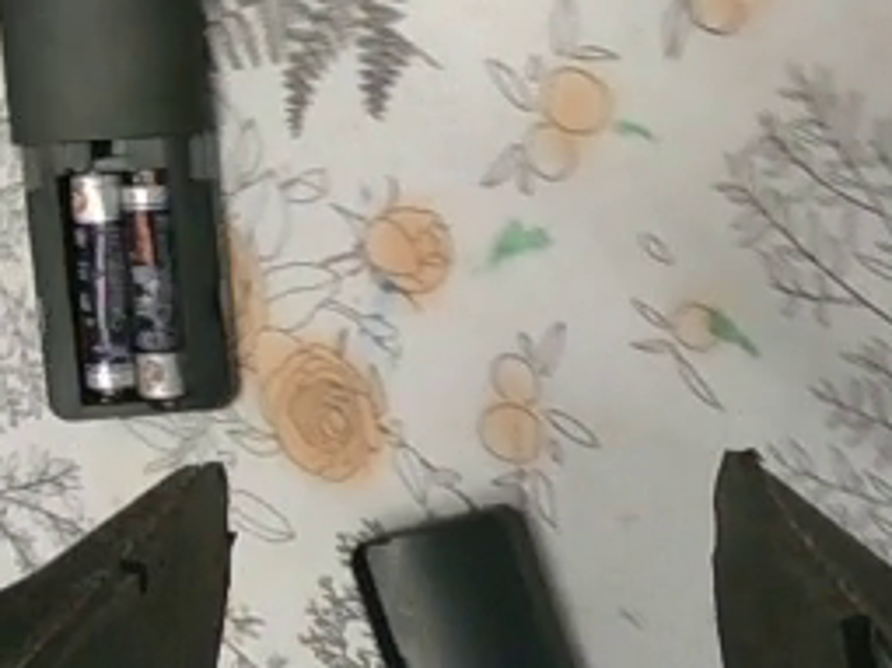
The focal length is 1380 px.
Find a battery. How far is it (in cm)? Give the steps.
Location: (145, 201)
Edges: (142, 172), (164, 398)
Size in the image = √((164 - 142)² + (398 - 172)²) = 227 px
Real size ≈ 4.5 cm
Distance from the camera = focal length · real size / size in the image = 1380 · 4.5 / 227 = 27.4 cm
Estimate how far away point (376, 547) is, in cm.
26.6
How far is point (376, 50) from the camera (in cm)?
25.1
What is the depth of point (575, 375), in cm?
24.1
